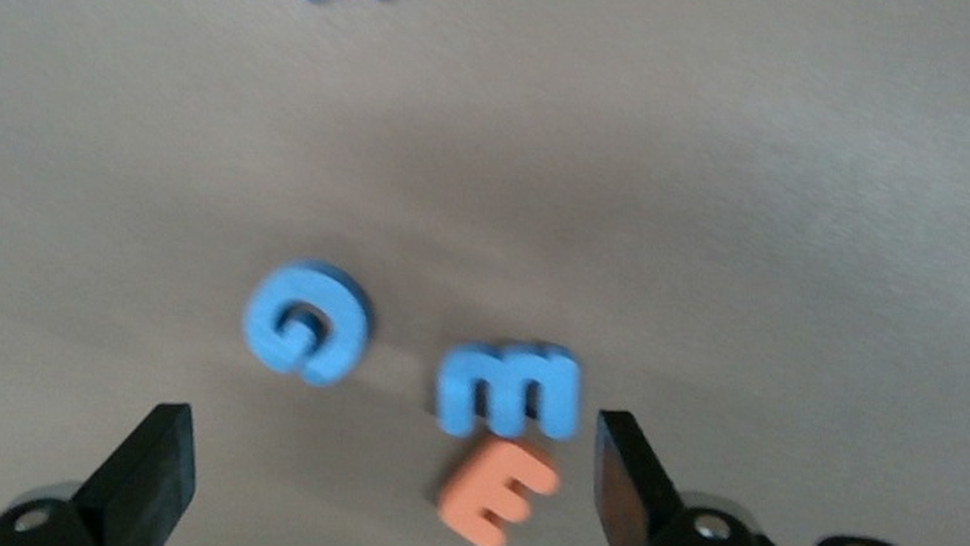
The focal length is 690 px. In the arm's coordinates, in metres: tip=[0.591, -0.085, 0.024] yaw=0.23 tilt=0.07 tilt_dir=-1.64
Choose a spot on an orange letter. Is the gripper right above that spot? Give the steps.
Orange letter: at (481, 493)
Where the gripper would land: (404, 386)
Error right in the image ≈ 0.021 m
Error up in the image ≈ -0.028 m
Image right, in the arm's axes = (cos(yaw), sin(yaw)) = (cos(0.23), sin(0.23)) = (0.974, 0.228)
Image up, in the arm's axes = (-sin(yaw), cos(yaw)) = (-0.228, 0.974)
Move = error right · image right + error up · image up = 0.021 · (0.974, 0.228) + (-0.028) · (-0.228, 0.974) = (0.027, -0.022) m
Target = tip + move = (0.591, -0.085) + (0.027, -0.022) = (0.618, -0.107) m
Distance to move = √(0.027² + (-0.022)²) = 0.035 m
Lined up (within 0.02 m)? 0.035 ≥ 0.02, so no
